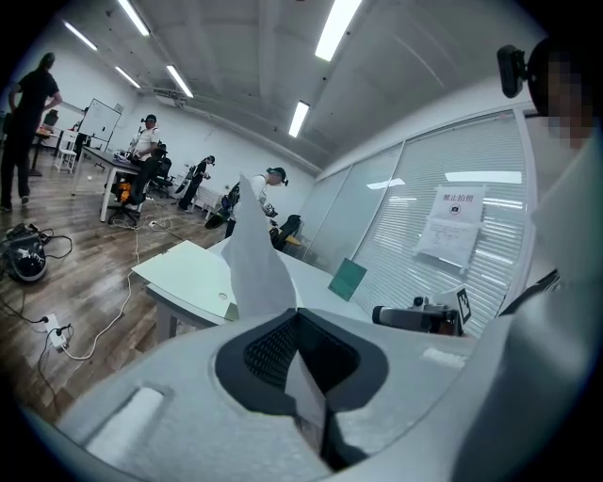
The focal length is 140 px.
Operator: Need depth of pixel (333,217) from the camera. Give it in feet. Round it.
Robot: 7 feet or so.
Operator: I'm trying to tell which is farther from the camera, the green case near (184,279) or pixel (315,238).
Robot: The more distant is pixel (315,238).
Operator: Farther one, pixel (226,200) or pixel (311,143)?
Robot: Probably pixel (311,143).
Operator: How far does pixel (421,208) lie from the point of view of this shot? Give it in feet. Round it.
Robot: Around 3 feet.
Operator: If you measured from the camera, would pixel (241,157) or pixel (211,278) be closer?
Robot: Pixel (211,278), by the look of it.
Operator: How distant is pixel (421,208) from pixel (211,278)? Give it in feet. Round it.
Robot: I'd say 4 feet.
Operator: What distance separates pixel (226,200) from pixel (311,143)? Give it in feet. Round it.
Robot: It comes to 11 feet.
